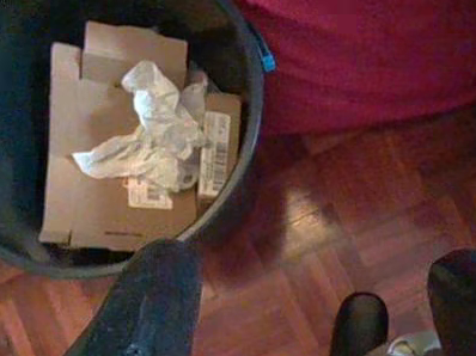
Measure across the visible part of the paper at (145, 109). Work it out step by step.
Actual size ≈ 12.6 cm
Edge pixels: (134, 176), (153, 63)
Size in pixels = √((153 - 134)² + (176 - 63)²) = 115 px
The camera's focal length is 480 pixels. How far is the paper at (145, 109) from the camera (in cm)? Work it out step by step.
Distance from the camera = focal length × actual size / size in pixels = 480 × 12.6 / 115 = 52.6 cm
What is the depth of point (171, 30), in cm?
51.1
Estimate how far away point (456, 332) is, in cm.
9.1
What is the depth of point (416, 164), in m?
0.660
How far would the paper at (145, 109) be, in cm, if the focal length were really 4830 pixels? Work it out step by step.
Distance from the camera = focal length × actual size / size in pixels = 4830 × 12.6 / 115 = 529.2 cm
